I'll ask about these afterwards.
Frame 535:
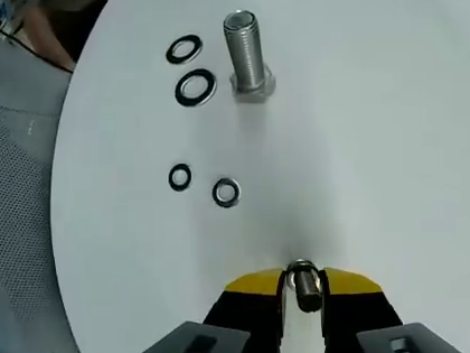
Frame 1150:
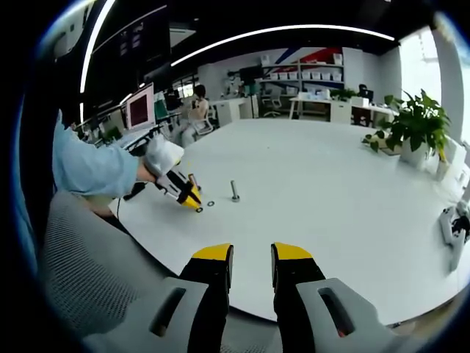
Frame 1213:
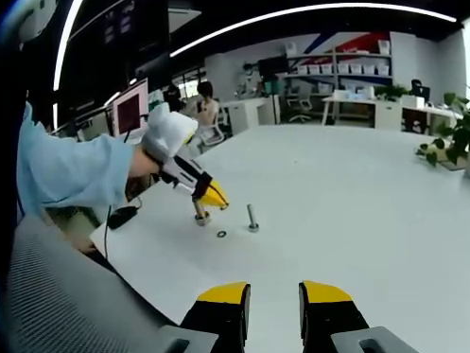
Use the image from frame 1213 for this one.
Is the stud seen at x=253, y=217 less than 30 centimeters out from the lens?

No

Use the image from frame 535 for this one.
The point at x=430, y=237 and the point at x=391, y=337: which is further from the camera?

The point at x=430, y=237 is deeper.

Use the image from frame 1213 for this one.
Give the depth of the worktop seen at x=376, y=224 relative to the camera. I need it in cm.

That's 31.5 centimeters.

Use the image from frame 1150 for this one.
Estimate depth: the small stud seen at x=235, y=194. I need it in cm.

Around 40.7 centimeters.

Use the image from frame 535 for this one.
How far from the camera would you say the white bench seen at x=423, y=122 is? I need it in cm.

That's 13.3 centimeters.

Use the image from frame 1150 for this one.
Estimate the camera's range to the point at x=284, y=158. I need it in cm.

Roughly 57.4 centimeters from the viewpoint.

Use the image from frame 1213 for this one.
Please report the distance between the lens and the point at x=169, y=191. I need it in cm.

67.2 centimeters or so.

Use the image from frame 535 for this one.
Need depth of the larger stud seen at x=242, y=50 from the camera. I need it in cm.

It's about 12.2 centimeters away.

